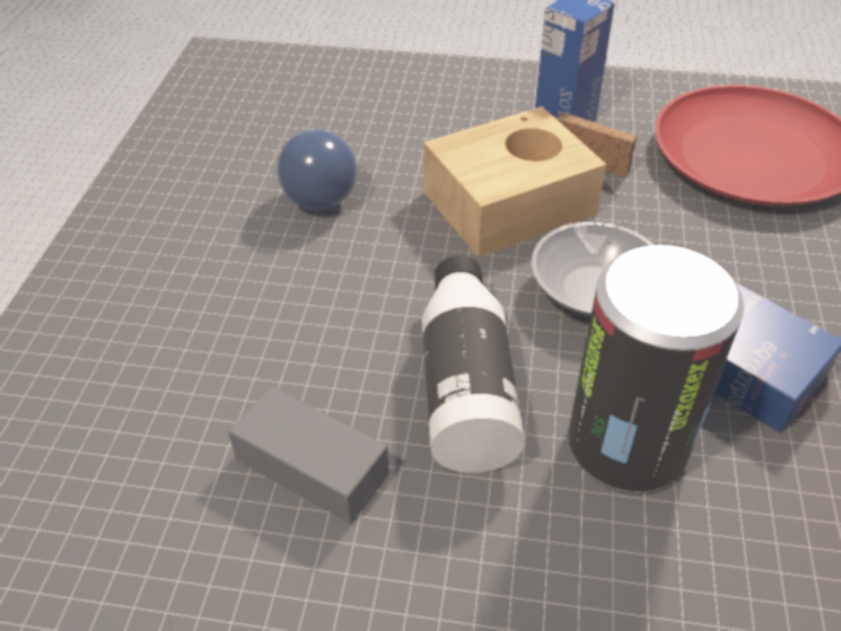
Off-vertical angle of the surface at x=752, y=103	59 deg
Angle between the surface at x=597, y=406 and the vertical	0 deg
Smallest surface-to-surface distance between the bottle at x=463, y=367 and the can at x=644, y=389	1.1 inches
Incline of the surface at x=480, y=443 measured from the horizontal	90 deg
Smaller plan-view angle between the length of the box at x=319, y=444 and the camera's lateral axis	32 deg
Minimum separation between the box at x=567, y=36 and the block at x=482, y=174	1.2 inches
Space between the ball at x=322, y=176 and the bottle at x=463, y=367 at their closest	4.1 inches
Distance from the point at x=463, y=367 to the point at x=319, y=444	3.4 inches
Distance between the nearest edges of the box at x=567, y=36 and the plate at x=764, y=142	1.9 inches
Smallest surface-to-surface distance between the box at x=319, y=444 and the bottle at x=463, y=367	0.9 inches
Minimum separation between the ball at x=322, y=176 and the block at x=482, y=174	1.9 inches
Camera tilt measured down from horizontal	46 deg
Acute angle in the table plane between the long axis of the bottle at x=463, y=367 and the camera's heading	2 deg
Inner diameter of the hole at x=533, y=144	1.6 inches
